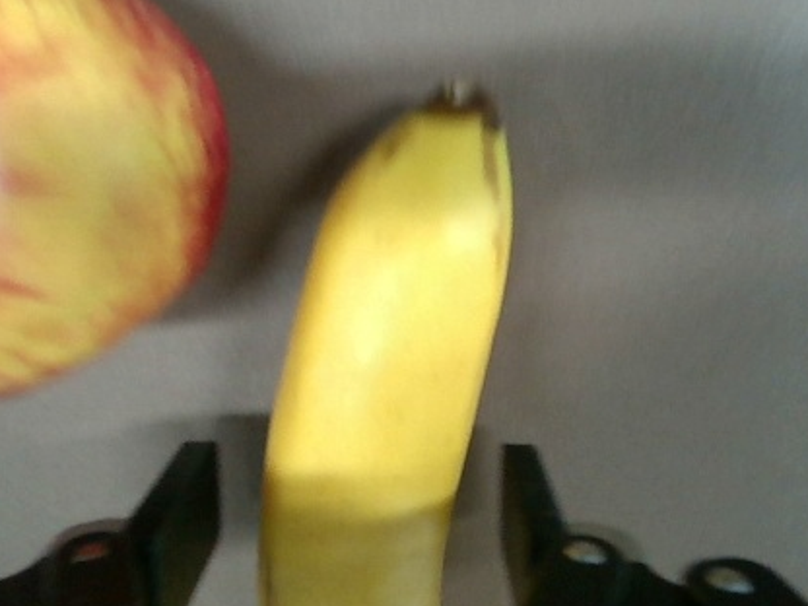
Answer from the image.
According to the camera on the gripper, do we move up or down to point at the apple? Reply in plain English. Up, in its own frame.
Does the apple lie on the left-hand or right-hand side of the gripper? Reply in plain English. Confirmed: left.
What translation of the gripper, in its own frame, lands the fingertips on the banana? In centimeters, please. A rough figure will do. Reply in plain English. That's 1 centimetre to the right, 5 centimetres up and 3 centimetres back.
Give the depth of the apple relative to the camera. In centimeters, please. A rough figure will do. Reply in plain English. Depth: 9 centimetres.
